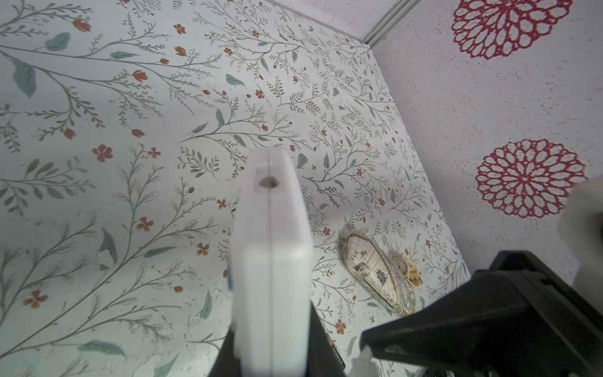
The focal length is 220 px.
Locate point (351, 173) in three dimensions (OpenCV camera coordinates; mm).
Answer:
(95, -27, 450)

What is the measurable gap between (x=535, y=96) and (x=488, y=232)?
31.1 cm

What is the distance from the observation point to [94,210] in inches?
7.29

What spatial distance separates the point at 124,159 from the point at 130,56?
131mm

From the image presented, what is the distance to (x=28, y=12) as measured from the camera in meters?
0.195

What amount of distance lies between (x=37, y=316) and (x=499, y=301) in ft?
0.979

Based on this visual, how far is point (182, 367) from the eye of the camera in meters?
0.195

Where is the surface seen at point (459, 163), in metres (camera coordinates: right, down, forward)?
(0.426, -0.064, 0.658)

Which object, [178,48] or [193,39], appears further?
[193,39]

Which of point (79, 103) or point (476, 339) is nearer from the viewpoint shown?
point (476, 339)

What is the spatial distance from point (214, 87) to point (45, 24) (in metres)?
0.181

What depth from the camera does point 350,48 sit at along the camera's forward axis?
0.639 m

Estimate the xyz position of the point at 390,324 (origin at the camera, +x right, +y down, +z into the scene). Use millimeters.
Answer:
(47, 69, 128)

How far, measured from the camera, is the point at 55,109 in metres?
0.187

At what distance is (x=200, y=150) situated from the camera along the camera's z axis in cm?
26.8

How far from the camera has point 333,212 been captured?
0.383 m

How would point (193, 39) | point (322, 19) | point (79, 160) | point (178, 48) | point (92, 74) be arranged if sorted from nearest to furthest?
1. point (79, 160)
2. point (92, 74)
3. point (178, 48)
4. point (193, 39)
5. point (322, 19)

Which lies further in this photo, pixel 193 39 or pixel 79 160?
pixel 193 39

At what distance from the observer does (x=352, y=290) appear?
35.3cm

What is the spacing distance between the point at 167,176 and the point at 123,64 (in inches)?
5.49

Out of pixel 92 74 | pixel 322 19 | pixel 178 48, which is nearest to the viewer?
pixel 92 74

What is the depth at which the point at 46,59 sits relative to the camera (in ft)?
0.637

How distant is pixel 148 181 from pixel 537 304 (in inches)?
11.70
